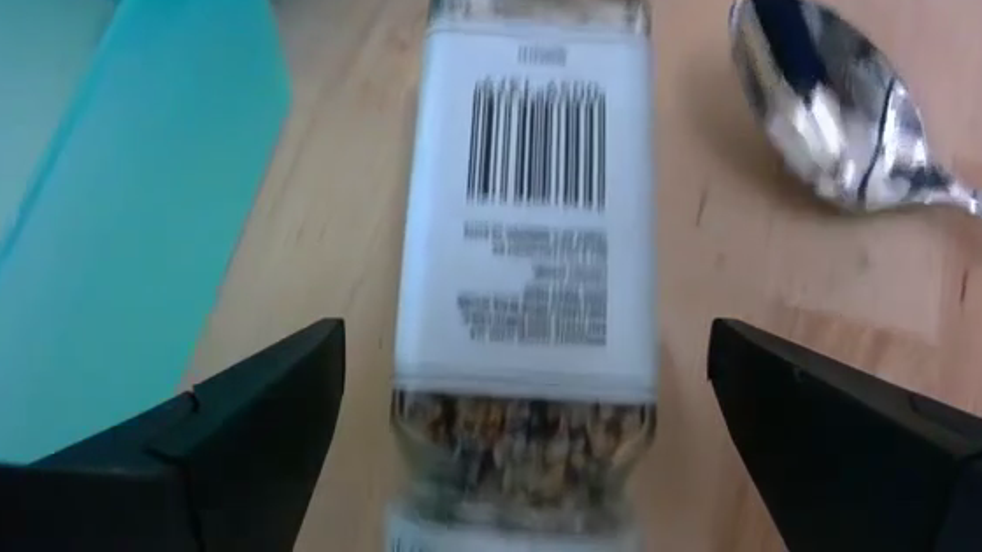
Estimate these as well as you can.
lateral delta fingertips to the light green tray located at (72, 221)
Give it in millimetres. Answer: In the left-right direction, the light green tray is displaced from the claw by 65 millimeters to the left.
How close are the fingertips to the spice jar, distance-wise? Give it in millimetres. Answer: The spice jar sits 30 millimeters from the gripper's fingertips.
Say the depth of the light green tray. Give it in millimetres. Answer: From the look of it, the light green tray is 76 millimeters from the camera.
